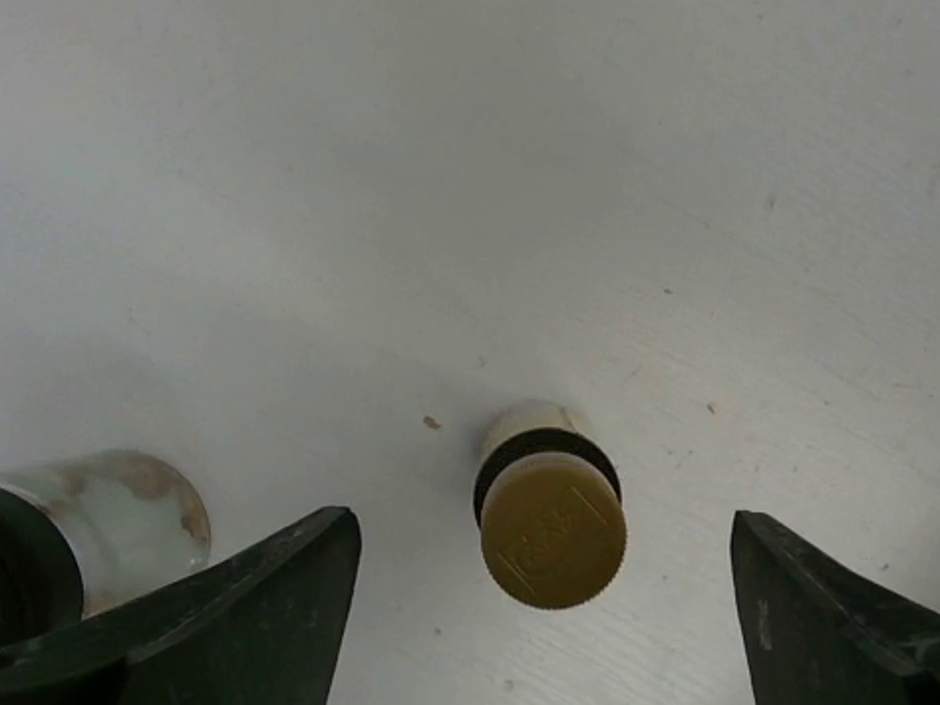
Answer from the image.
Operator: What is the distance that the fingertips are from the yellow cap located at (555, 531)?
Robot: I'd put it at 6 millimetres.
